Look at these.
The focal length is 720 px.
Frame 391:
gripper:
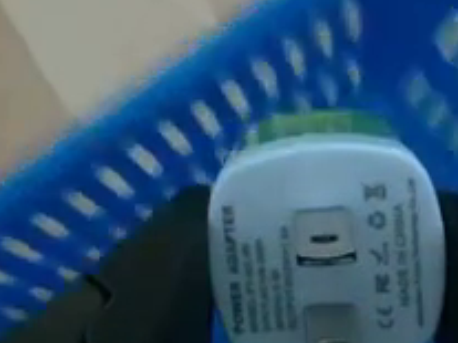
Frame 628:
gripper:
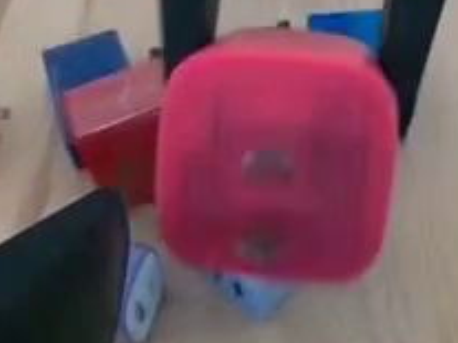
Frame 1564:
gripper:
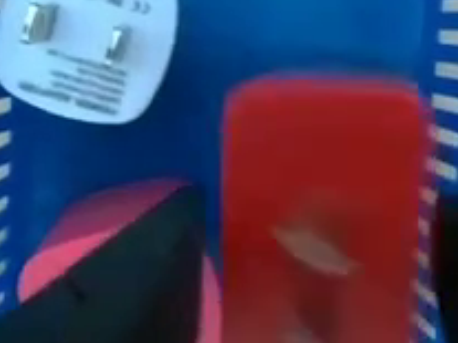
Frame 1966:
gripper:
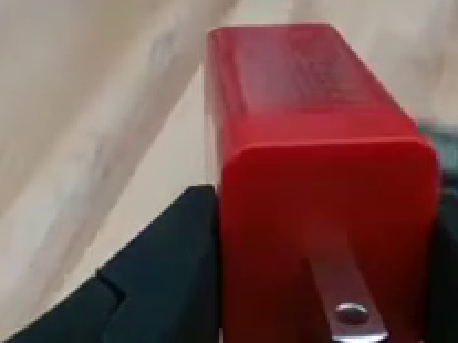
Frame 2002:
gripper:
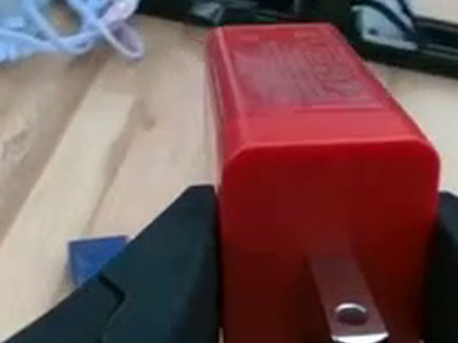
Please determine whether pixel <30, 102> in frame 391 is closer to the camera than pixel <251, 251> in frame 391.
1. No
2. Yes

1.

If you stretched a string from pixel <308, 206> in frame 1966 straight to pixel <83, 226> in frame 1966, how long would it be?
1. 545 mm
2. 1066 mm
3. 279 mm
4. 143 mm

3.

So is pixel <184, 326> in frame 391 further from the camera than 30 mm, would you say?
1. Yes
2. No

1.

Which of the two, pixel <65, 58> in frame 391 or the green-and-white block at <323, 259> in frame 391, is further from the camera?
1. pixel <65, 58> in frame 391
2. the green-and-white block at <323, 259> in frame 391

1.

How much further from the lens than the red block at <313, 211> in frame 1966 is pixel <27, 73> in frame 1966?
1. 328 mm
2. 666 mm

1.

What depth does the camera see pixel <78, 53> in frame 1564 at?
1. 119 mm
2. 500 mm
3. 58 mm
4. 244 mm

1.

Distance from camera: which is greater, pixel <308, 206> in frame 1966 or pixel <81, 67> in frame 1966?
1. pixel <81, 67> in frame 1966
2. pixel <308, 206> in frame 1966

1.

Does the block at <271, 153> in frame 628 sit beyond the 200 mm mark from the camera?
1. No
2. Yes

1.

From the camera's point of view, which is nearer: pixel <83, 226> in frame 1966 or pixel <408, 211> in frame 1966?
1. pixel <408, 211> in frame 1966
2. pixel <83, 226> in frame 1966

1.

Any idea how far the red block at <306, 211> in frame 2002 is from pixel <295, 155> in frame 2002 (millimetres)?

7 mm

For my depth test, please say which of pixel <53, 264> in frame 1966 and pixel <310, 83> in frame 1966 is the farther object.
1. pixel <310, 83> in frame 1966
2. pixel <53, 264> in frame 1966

2.

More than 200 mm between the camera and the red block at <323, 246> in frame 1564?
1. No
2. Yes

1.

